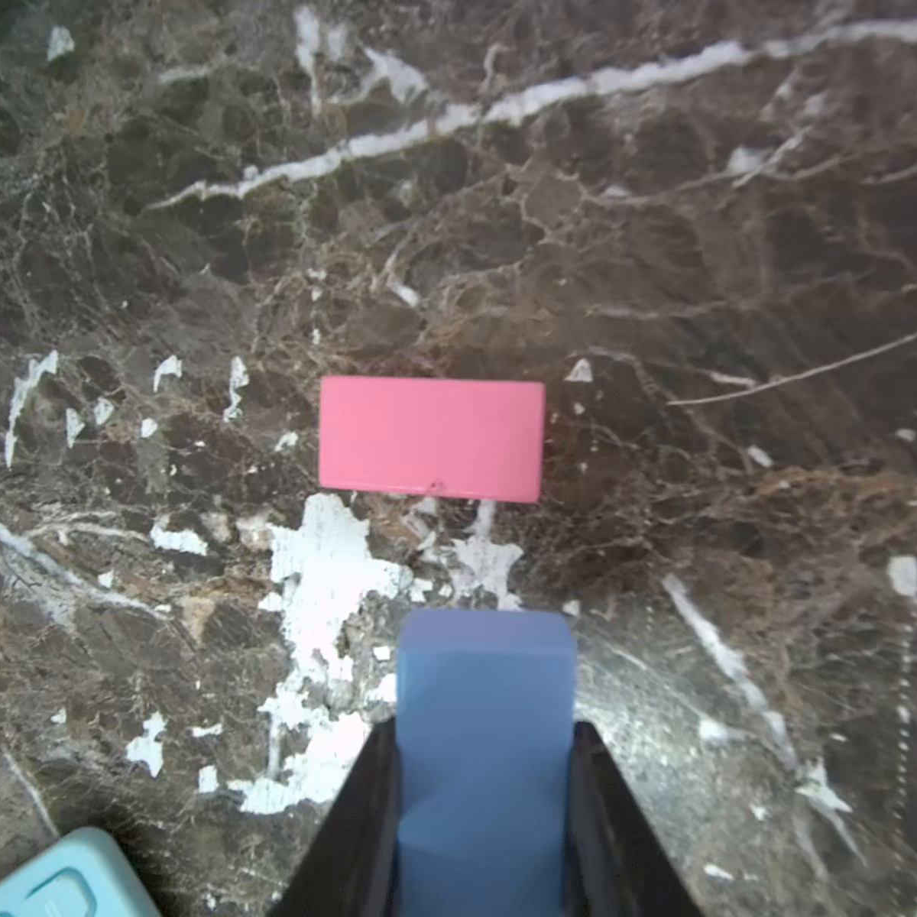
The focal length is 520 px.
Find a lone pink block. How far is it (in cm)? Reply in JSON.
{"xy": [433, 440], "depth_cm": 13.4}
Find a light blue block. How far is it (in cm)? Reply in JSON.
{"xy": [482, 667], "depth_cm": 8.0}
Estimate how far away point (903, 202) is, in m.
0.125
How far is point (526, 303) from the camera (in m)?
0.143
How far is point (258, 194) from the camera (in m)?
0.154
